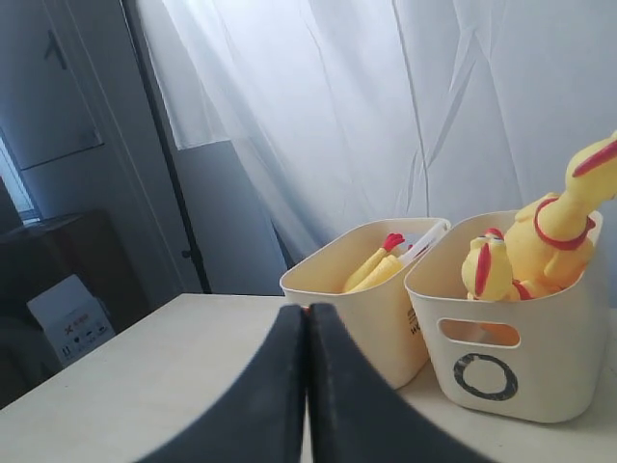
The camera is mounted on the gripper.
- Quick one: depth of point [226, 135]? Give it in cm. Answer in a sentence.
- From where the picture was taken, point [226, 135] is about 118.0 centimetres away.
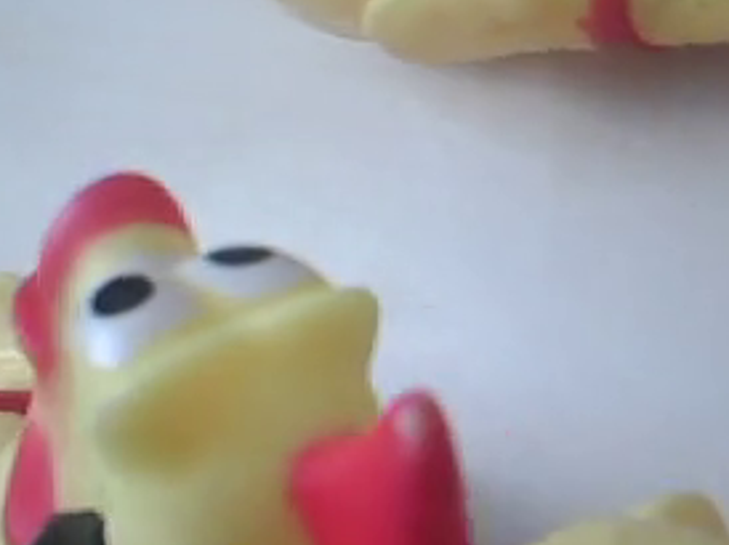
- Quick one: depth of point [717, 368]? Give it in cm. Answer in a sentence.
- From where the picture was taken, point [717, 368] is about 27.7 centimetres away.
